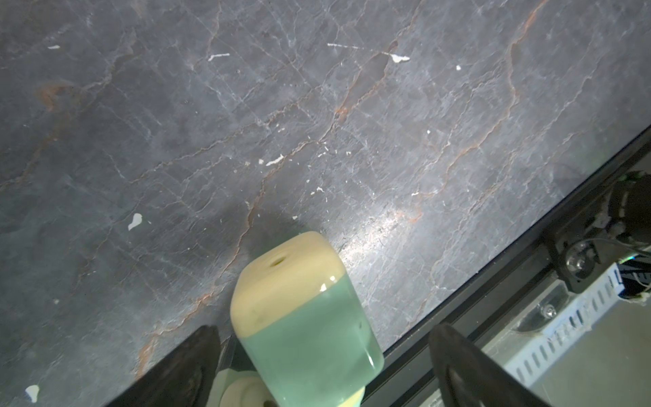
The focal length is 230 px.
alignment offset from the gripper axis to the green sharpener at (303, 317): 0.8 centimeters left, 0.6 centimeters up
